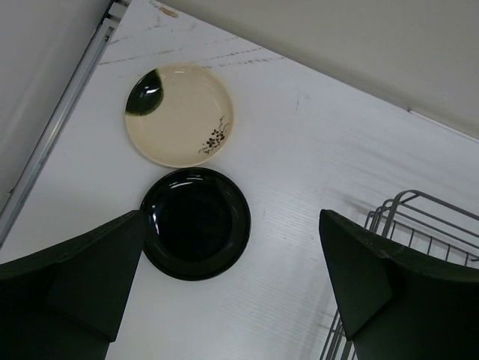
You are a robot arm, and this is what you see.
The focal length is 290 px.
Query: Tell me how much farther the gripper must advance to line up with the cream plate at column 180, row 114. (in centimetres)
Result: 26.2
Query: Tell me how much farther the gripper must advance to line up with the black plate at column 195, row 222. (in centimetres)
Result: 13.0
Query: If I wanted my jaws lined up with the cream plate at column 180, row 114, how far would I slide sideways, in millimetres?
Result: 81 left
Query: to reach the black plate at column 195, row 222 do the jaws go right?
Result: no
